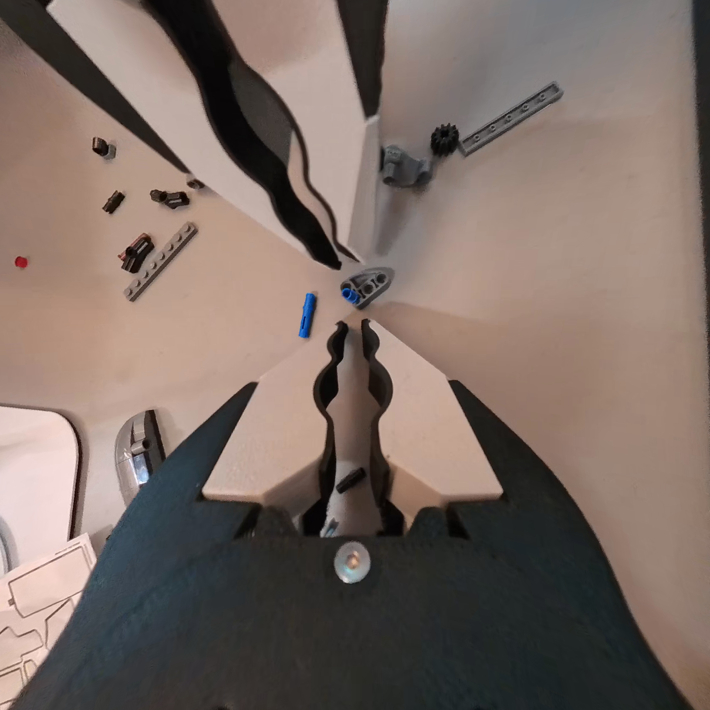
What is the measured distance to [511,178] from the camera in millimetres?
142

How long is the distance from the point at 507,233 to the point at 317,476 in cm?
13.8

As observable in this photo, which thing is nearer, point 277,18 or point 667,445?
point 277,18

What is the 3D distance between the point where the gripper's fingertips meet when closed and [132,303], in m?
0.153

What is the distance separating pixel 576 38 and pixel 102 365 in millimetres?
318

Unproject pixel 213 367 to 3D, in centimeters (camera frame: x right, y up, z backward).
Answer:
(-8.3, -0.8, -17.5)

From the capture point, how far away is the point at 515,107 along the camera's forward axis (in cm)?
14.1

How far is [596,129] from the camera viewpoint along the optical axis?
5.31 inches

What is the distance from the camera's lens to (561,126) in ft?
0.455

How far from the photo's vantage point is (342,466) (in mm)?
152

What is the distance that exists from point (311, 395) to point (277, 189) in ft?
0.237

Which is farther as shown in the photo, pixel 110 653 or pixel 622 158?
pixel 622 158

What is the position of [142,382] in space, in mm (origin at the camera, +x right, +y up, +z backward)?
(-134, -18, -187)

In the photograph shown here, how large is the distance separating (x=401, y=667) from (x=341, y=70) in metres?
0.110

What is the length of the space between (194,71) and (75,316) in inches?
8.21

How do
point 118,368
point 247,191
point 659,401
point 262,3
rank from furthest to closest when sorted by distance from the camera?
1. point 118,368
2. point 659,401
3. point 247,191
4. point 262,3

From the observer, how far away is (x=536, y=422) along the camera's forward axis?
131mm

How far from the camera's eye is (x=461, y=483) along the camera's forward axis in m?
0.065

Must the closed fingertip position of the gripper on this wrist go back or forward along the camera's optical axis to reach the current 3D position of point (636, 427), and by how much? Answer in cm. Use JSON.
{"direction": "back", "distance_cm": 3.0}

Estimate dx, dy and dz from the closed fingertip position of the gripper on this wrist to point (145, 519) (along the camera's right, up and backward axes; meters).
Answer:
(-0.041, -0.048, 0.093)

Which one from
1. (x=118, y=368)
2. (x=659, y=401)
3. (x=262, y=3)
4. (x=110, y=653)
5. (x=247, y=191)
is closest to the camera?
(x=110, y=653)

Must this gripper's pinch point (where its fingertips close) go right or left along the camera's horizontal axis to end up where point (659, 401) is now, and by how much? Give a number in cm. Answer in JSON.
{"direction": "right", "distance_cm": 12.3}

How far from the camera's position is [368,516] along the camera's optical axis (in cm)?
14.6

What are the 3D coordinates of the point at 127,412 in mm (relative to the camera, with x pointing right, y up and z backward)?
(-144, -36, -188)

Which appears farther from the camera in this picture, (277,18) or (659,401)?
(659,401)

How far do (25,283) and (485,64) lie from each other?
0.332m

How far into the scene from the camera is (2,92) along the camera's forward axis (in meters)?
0.248
